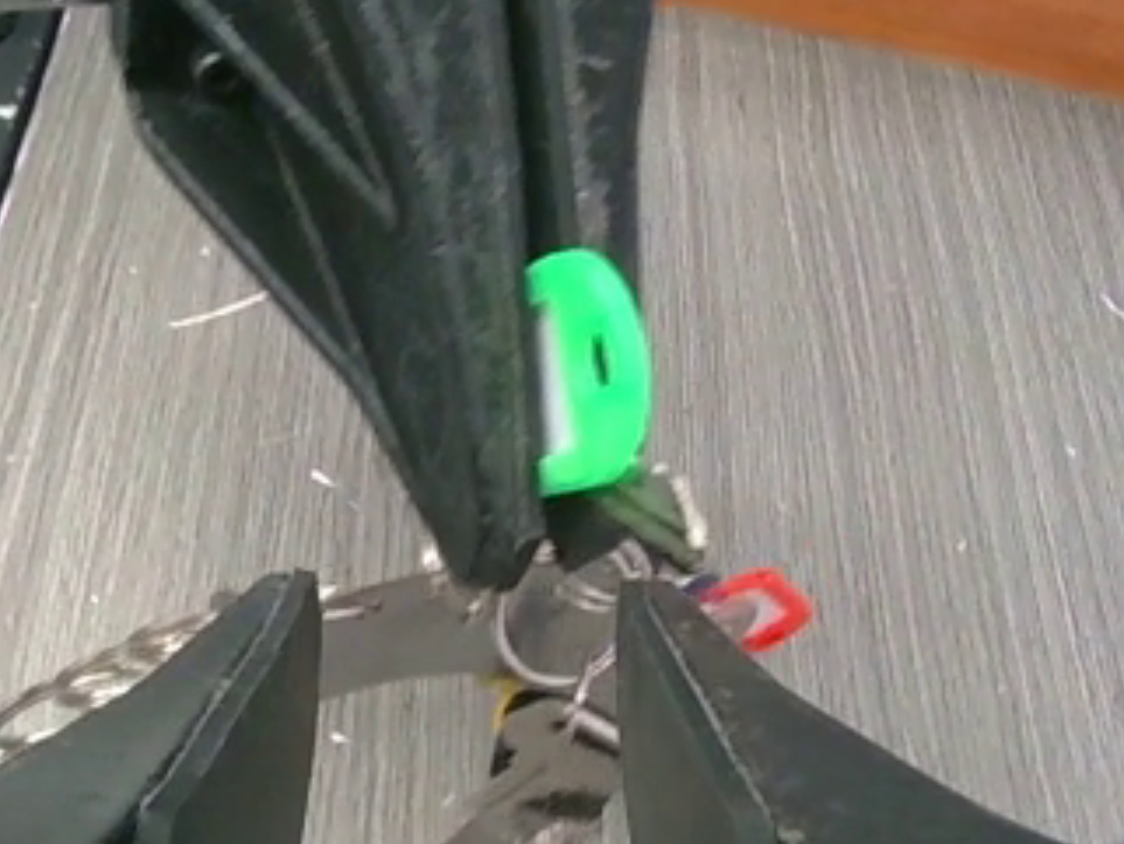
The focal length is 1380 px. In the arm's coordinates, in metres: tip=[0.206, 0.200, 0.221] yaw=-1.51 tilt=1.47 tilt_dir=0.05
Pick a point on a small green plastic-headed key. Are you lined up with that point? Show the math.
Small green plastic-headed key: at (583, 369)
Going straight down, the gripper lands at: (465, 607)
Gap right in the image ≈ 0.007 m
Gap up in the image ≈ 0.008 m
Image right, in the arm's axes = (cos(yaw), sin(yaw)) = (cos(-1.51), sin(-1.51)) = (0.061, -0.998)
Image up, in the arm's axes = (-sin(yaw), cos(yaw)) = (0.998, 0.061)
Move = gap right × image right + gap up × image up = 0.007 × (0.061, -0.998) + 0.008 × (0.998, 0.061) = (0.008, -0.006) m
Goal = tip + move = (0.206, 0.200) + (0.008, -0.006) = (0.214, 0.194) m
Distance to move = √(0.008² + (-0.006)²) = 0.010 m
Lined up (within 0.02 m)? 0.010 < 0.02, so yes
